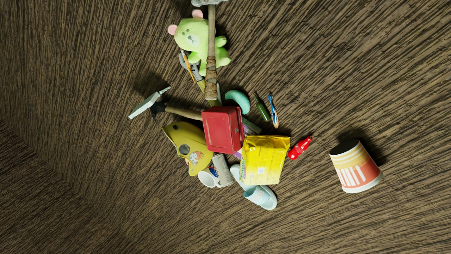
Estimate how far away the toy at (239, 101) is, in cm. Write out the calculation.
Endpoints: (227, 91), (249, 110)
Actual size ≈ 10.2 cm
Apparent size = √((249 - 227)² + (110 - 91)²) = 29 px
Focal length ≈ 320 px
Depth = focal length · actual size / apparent size = 320 · 10.2 / 29 = 112.6 cm
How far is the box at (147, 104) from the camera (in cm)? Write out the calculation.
Endpoints: (128, 118), (170, 85)
Actual size ≈ 21.5 cm
Apparent size = √((170 - 128)² + (118 - 85)²) = 53 px
Depth = focal length · actual size / apparent size = 320 · 21.5 / 53 = 129.8 cm
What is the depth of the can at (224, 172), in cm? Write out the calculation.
Endpoints: (217, 153), (228, 185)
Actual size ≈ 14.1 cm
Apparent size = √((228 - 217)² + (185 - 153)²) = 34 px
Depth = focal length · actual size / apparent size = 320 · 14.1 / 34 = 132.7 cm
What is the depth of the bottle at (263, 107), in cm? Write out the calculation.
Endpoints: (253, 93), (269, 120)
Actual size ≈ 10.8 cm
Apparent size = √((269 - 253)² + (120 - 93)²) = 31 px
Depth = focal length · actual size / apparent size = 320 · 10.8 / 31 = 111.5 cm
